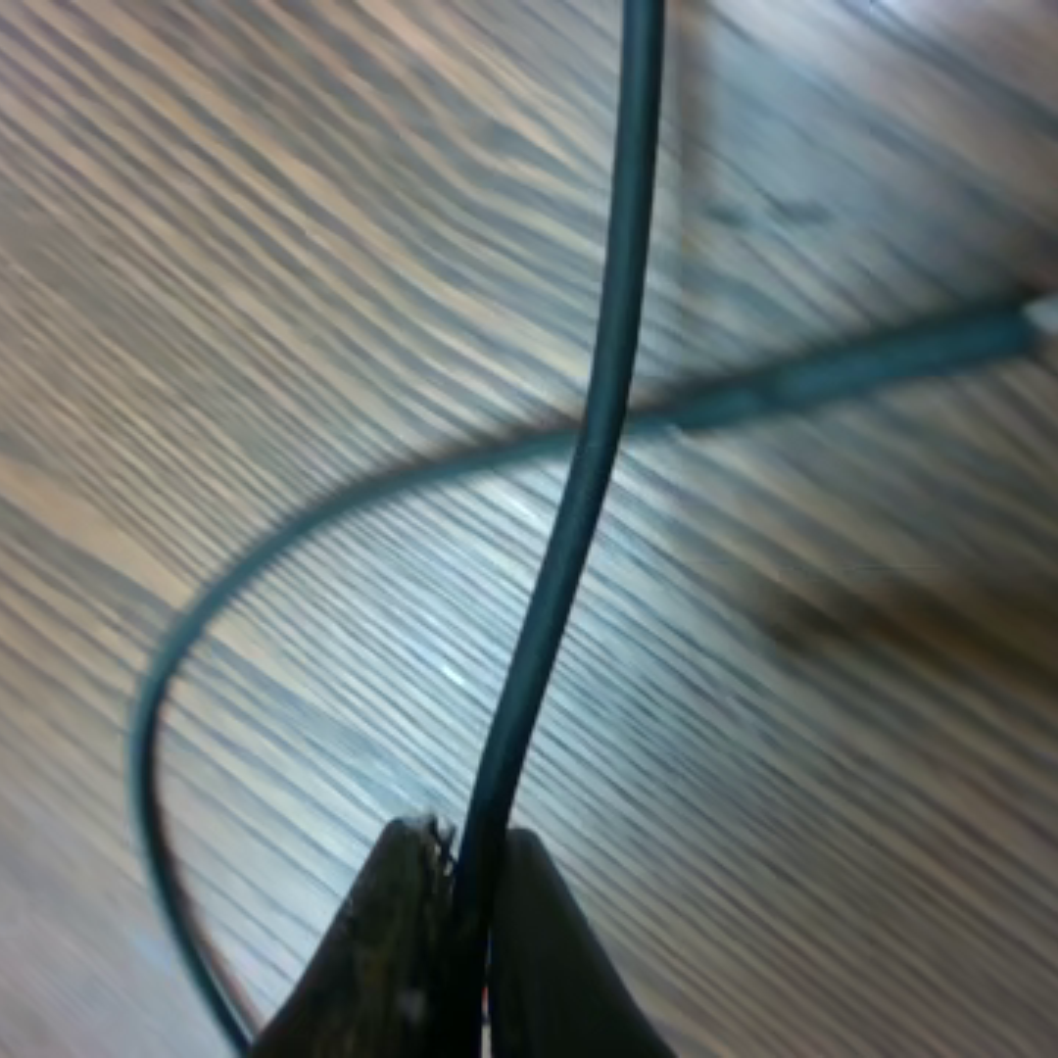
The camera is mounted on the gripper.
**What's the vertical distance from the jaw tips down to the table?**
The drop is 4 cm.

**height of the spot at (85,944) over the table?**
Its height is 0 cm.

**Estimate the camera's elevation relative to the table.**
The camera is at 11 cm.

